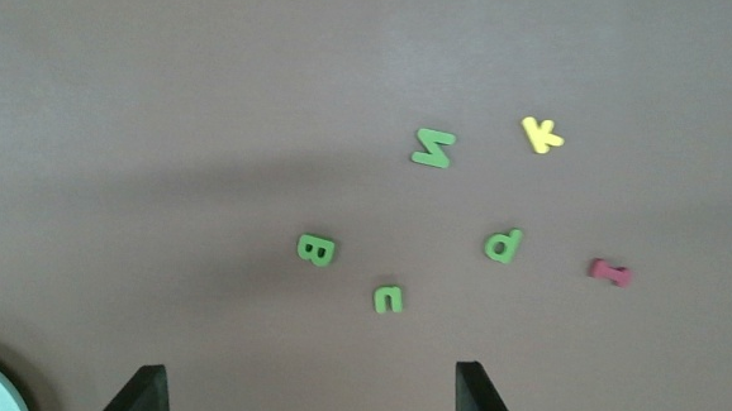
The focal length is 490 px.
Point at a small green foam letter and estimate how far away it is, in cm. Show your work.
Location: (314, 248)
Edges: (298, 246), (332, 255)
Span in the image = sqrt((332 - 298)^2 + (255 - 246)^2) = 35 px
True span: about 3.1 cm
Depth = focal length * true span / span in the image = 490 * 3.1 / 35 = 43.4 cm
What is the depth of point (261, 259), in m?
0.443
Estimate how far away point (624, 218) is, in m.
0.421
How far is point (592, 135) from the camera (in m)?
0.411
